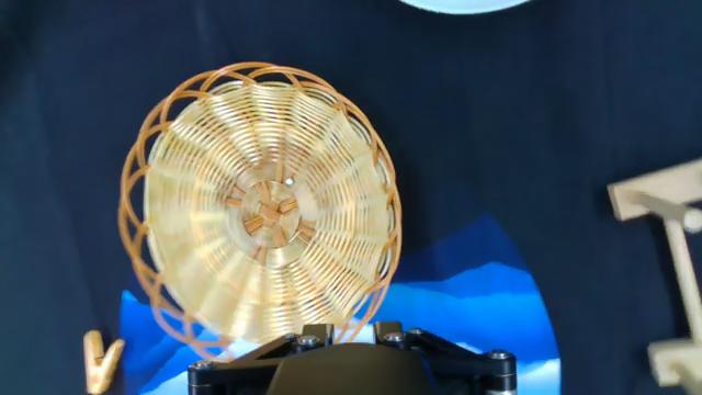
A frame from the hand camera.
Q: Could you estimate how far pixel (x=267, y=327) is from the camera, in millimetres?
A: 375 mm.
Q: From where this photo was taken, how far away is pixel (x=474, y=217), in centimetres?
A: Approximately 34.6 cm.
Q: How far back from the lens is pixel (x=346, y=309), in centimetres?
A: Close to 35.3 cm.
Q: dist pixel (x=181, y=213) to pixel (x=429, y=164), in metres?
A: About 0.193 m apart.
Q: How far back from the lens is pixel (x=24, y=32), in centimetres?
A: About 42.2 cm.
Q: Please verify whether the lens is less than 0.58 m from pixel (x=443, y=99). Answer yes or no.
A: Yes
